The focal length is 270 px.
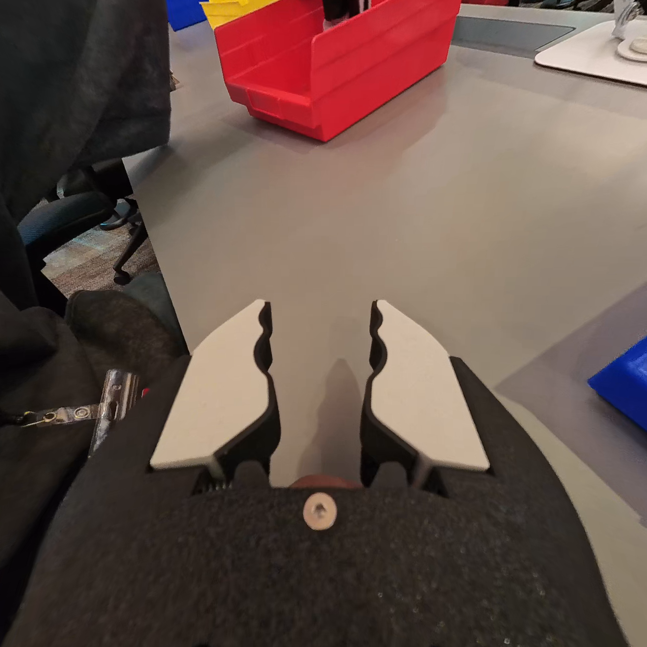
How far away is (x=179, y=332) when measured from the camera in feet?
1.10

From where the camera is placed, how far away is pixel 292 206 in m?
0.30

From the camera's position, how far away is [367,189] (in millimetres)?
296

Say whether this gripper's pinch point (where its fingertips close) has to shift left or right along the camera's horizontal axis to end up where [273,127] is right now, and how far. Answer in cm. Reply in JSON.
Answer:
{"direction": "left", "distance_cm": 7.8}

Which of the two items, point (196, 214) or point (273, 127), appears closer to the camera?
point (196, 214)

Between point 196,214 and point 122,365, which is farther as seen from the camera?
point 196,214

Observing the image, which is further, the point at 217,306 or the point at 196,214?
the point at 196,214

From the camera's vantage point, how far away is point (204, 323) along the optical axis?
0.778 feet

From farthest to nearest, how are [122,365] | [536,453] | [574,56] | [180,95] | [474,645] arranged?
1. [180,95]
2. [574,56]
3. [122,365]
4. [536,453]
5. [474,645]

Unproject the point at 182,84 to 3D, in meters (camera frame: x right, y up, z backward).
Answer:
(-0.361, 0.612, -0.694)

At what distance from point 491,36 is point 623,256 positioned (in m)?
0.51

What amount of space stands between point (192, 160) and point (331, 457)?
45.9cm

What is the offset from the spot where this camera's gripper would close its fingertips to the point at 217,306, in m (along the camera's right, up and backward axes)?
(-0.095, 0.005, -0.101)

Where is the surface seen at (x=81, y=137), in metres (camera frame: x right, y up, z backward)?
(-0.274, 0.211, -0.308)

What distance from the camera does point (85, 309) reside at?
354 millimetres

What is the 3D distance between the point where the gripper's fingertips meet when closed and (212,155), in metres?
0.40

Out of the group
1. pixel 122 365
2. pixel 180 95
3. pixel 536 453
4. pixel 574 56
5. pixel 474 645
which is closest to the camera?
pixel 474 645

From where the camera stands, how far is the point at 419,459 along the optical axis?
0.205 ft

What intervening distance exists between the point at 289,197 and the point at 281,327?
0.577ft

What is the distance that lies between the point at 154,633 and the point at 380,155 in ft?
1.28

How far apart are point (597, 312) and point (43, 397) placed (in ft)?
1.37

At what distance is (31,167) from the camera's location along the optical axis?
28.9 centimetres

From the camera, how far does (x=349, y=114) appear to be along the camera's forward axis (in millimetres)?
360

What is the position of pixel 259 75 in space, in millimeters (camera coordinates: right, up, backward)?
(-101, 392, -430)

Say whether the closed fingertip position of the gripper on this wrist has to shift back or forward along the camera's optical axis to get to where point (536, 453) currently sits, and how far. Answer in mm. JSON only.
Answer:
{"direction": "back", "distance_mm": 80}

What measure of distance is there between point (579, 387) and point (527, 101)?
369 millimetres

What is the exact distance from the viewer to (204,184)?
0.37 meters
